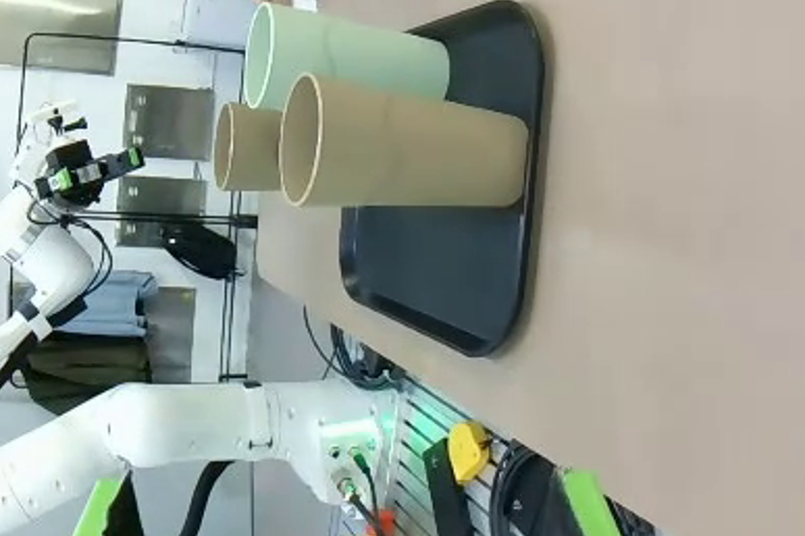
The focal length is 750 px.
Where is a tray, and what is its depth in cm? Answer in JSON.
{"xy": [442, 271], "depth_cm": 61.3}
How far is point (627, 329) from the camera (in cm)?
40.8
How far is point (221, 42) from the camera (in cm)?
393.0
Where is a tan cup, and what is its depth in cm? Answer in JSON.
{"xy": [358, 146], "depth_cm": 44.0}
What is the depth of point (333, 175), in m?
0.443
